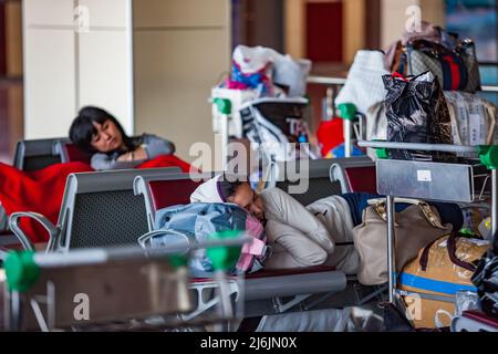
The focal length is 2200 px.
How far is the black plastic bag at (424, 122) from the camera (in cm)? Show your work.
Edges: (423, 72), (423, 159)
Real size ≈ 36.8 cm
Size in pixels = 159 - 72 = 87 px
Depth = focal length · real size / size in pixels = 2200 · 36.8 / 87 = 930.6 cm
